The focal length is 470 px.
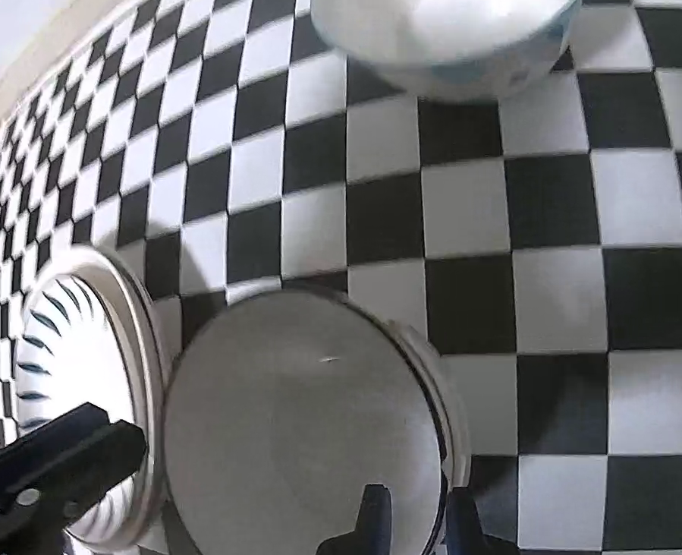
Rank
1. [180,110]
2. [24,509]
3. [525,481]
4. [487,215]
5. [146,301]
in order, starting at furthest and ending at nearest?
[180,110] → [146,301] → [487,215] → [525,481] → [24,509]

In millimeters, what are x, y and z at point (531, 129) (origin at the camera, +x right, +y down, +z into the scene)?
(80, -69, 189)

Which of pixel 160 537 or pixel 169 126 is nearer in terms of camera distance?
pixel 160 537

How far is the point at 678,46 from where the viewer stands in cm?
16.1

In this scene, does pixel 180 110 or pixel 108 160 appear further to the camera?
pixel 108 160

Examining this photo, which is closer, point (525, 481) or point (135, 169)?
point (525, 481)

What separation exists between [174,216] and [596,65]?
24.9cm

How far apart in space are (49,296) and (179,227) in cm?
11.3

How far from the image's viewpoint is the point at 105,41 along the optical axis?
1.294ft

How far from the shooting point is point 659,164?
0.527 feet

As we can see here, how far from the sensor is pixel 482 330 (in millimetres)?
187

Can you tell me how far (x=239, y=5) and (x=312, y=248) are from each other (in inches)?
8.15

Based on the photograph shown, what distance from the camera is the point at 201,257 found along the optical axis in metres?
0.269

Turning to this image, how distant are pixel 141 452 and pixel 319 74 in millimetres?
208

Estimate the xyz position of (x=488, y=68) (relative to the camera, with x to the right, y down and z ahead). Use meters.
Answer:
(0.048, -0.077, 0.150)

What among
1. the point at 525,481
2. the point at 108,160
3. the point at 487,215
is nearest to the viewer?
the point at 525,481

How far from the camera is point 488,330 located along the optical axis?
7.33 inches

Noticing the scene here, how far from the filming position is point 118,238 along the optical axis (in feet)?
1.037

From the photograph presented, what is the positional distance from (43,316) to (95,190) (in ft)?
0.352

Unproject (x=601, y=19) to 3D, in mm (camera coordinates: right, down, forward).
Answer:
(116, -135, 180)

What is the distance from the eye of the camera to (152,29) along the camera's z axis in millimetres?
349

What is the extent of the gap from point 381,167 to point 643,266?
12.5 centimetres

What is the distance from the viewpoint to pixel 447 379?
19.1 cm
